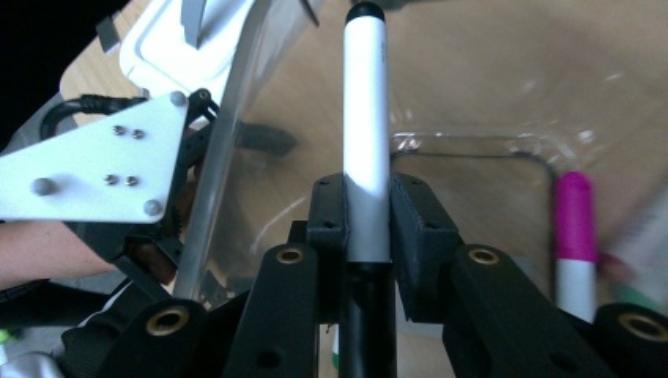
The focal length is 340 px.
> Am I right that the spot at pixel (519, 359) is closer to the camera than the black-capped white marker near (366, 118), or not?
yes
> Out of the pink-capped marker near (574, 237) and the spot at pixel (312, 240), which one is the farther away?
The pink-capped marker near (574, 237), it's more distant.
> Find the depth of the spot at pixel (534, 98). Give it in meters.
Estimated at 0.212 m.
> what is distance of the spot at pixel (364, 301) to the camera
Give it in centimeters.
Looks like 9.0 cm.
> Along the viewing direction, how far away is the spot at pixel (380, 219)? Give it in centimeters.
About 9.9 cm from the camera.
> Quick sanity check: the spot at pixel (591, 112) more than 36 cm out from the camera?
no
